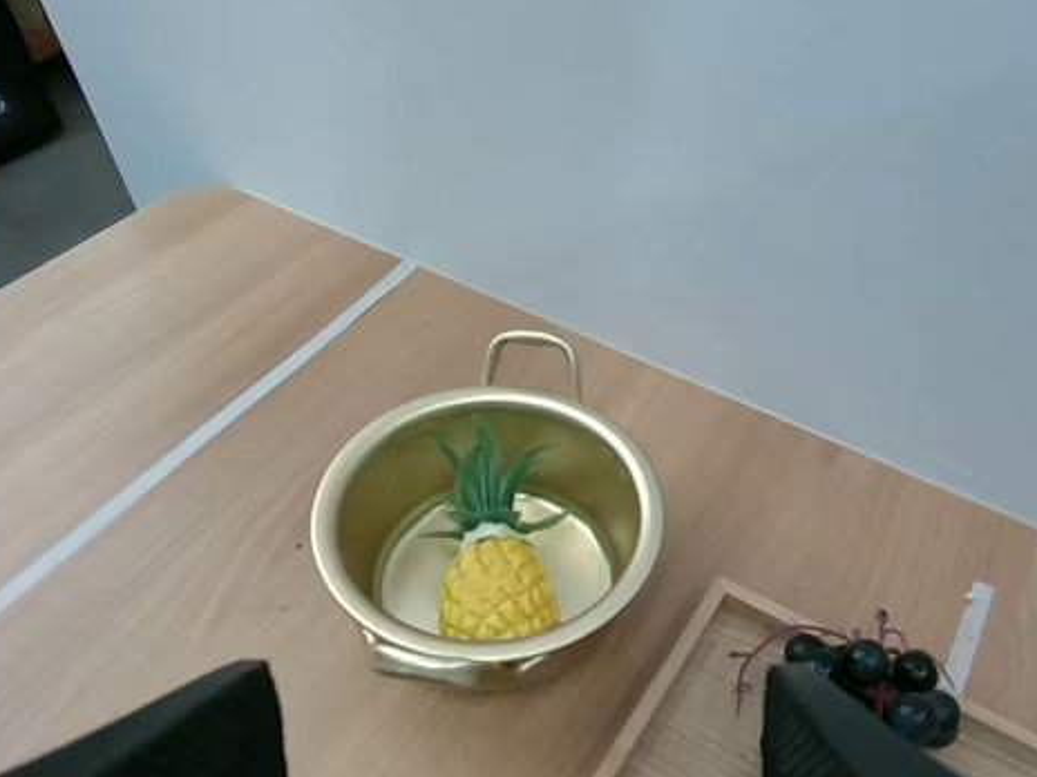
Let me know whether the golden pot near (378, 496) exceeds 0.2 m in width. -> No
depth of the pineapple near (497, 592)
Use meters. Tell me briefly. -> About 0.399 m from the camera.
